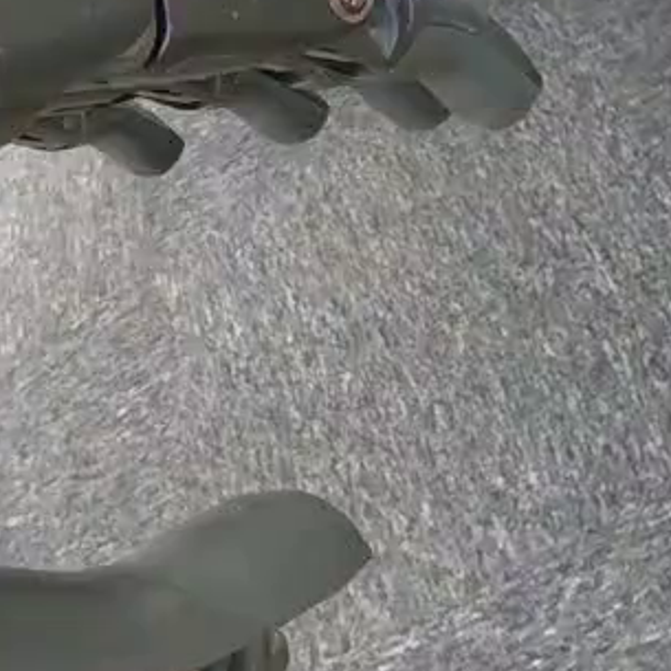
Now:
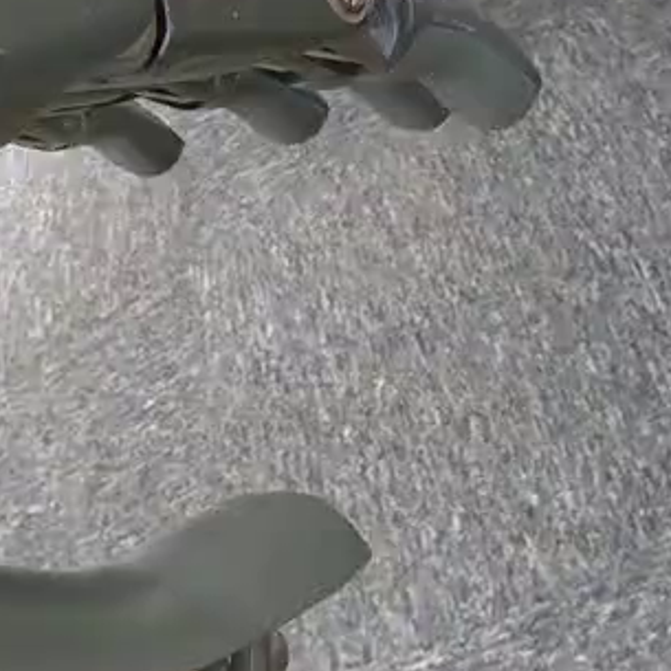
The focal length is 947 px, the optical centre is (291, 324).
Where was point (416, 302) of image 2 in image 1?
[379, 297]
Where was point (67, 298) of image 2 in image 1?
[37, 312]
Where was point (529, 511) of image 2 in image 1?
[495, 494]
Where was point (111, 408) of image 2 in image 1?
[85, 417]
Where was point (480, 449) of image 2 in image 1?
[446, 437]
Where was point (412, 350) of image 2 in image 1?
[376, 344]
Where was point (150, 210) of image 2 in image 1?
[115, 221]
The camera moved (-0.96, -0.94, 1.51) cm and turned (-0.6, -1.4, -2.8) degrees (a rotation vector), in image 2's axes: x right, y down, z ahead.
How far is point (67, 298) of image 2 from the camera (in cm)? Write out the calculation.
In image 1: (37, 312)
Lens distortion: small
Corrected for the turn = (37, 312) rotated by (0.6, 1.4, 2.8) degrees = (63, 290)
Shift in y = 290 - 298 = -8 px, too small to triangulate
Depth by eye: about 110.7 cm
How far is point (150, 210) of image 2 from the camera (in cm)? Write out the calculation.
In image 1: (115, 221)
Lens distortion: small
Corrected for the turn = (115, 221) rotated by (0.6, 1.4, 2.8) degrees = (144, 204)
Shift in x = 144 - 150 = -6 px, too small to triangulate
Depth by eye: about 110.1 cm
